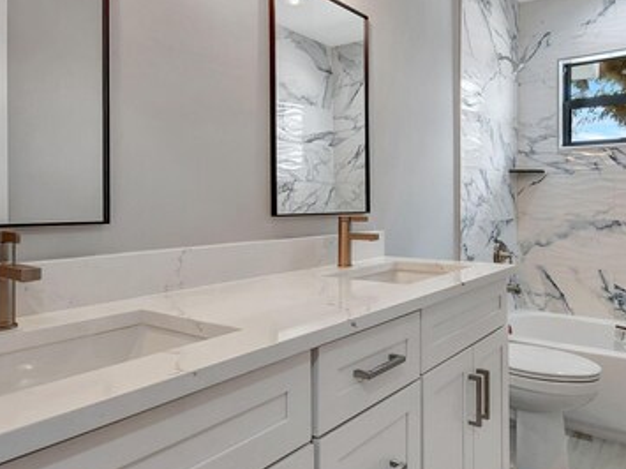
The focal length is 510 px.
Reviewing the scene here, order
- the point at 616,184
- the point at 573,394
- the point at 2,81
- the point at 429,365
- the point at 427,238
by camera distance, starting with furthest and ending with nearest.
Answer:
1. the point at 616,184
2. the point at 427,238
3. the point at 573,394
4. the point at 429,365
5. the point at 2,81

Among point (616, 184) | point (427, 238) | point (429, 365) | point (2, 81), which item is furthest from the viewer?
point (616, 184)

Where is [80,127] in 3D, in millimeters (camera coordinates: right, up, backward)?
(-500, 238, -1183)

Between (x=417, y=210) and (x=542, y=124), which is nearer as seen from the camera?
(x=417, y=210)

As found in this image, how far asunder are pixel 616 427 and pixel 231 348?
7.62 ft

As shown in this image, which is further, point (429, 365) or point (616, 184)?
point (616, 184)

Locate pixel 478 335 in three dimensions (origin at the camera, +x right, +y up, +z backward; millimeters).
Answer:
(508, -305, -1535)

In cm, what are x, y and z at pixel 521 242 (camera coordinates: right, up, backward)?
(141, -5, -332)

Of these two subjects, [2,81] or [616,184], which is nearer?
[2,81]

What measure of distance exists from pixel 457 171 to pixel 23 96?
6.58 ft

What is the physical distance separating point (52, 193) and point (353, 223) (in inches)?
42.6

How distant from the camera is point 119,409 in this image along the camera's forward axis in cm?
64

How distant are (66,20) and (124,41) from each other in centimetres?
13

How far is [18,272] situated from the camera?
0.94 metres

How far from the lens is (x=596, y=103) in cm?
301

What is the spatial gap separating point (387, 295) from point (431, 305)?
5.0 inches

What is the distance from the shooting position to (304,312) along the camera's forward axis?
107 centimetres

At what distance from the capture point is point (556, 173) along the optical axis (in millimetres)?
3152

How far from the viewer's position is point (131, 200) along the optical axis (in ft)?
4.23

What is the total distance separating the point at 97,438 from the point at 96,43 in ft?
2.93

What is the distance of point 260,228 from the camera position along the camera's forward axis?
160 cm

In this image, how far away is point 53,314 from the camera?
1118 millimetres

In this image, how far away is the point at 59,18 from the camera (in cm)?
113
